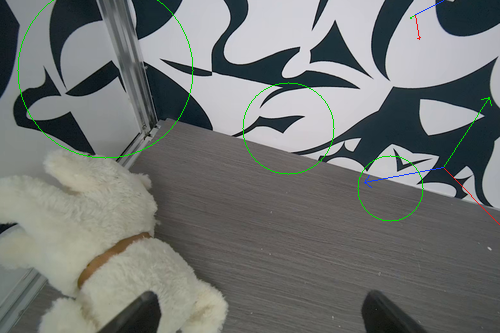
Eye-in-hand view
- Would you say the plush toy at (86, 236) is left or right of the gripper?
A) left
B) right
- A
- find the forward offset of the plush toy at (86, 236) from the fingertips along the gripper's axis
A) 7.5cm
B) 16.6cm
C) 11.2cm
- C
